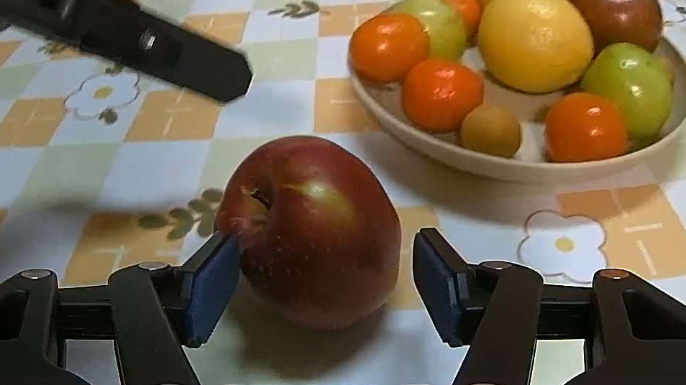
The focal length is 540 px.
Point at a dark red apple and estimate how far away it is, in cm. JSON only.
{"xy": [317, 231], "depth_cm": 13.0}
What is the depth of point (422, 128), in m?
0.256
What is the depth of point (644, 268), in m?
0.183
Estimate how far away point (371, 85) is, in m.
0.272
